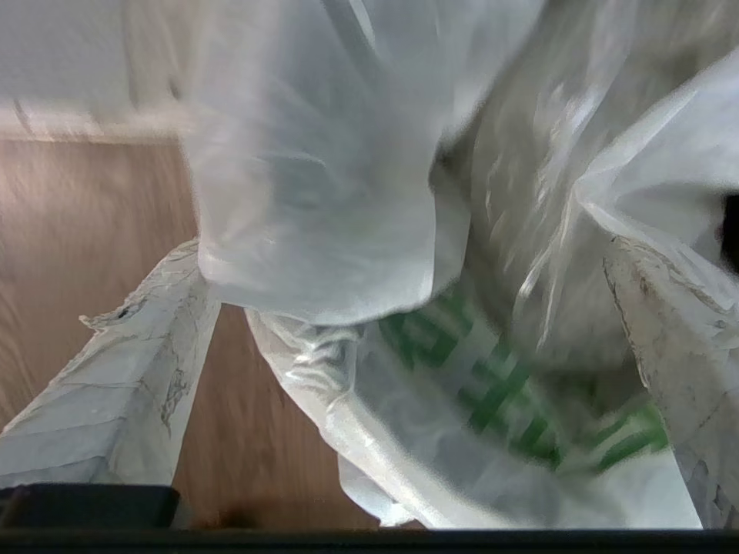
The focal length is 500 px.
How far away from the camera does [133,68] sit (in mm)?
413

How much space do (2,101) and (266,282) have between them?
46.8cm

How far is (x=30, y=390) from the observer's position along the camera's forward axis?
1.683ft

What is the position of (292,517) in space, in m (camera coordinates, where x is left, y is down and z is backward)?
(0.080, 0.249, -0.513)

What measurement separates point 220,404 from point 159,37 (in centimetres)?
33.1

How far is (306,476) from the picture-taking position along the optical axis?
0.50m

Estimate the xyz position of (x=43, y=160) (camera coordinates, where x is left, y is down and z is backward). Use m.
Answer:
(0.289, -0.103, -0.441)

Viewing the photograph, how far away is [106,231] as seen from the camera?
0.45 meters

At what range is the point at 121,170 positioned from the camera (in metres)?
0.44

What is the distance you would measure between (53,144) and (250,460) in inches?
13.60

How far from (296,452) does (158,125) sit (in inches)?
12.87

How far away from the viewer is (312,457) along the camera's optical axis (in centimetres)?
48.9

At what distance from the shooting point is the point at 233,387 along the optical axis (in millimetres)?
479

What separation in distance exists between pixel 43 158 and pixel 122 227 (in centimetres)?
9.0

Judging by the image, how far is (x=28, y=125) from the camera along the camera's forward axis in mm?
436

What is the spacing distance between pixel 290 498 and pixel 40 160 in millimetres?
397

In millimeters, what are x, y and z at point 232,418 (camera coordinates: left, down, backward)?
(134, 139, -488)

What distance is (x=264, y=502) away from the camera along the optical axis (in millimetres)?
511
